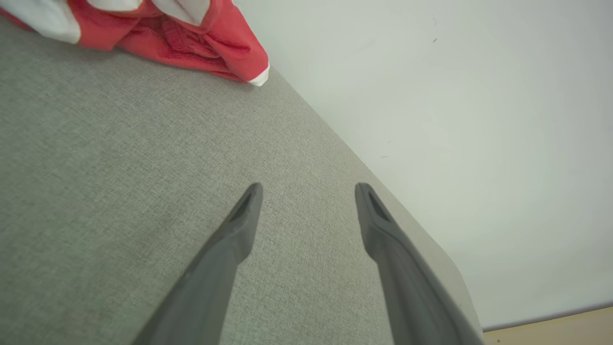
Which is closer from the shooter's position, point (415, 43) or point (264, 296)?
point (264, 296)

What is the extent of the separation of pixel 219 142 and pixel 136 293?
118 millimetres

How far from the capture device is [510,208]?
0.683 m

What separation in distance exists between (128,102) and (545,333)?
1820 mm

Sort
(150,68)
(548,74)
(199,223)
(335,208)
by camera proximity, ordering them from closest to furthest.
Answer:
1. (199,223)
2. (150,68)
3. (335,208)
4. (548,74)

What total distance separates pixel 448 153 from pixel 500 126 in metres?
0.129

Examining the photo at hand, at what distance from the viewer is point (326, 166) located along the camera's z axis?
1.011 ft

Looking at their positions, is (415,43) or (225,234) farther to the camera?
(415,43)

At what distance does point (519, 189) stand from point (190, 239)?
0.848m

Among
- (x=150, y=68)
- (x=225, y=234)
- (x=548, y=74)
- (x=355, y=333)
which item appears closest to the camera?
(x=225, y=234)

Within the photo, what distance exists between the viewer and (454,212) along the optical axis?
0.719 m

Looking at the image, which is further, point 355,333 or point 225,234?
point 355,333

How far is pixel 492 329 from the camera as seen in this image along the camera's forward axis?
116.7 cm

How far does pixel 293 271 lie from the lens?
0.187 metres

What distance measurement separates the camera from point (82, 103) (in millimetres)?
137

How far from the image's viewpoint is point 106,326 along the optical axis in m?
0.106

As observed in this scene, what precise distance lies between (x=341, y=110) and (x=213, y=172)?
1.485 feet

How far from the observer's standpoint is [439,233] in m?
0.781

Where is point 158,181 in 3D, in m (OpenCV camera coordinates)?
(-0.093, 0.010, 0.148)

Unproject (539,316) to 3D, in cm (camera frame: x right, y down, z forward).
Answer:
(112.2, 71.7, 102.7)

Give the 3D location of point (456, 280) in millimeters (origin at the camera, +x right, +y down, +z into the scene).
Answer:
(352, 265, 525)

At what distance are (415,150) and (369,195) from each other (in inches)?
23.20

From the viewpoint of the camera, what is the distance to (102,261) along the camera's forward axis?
0.372ft
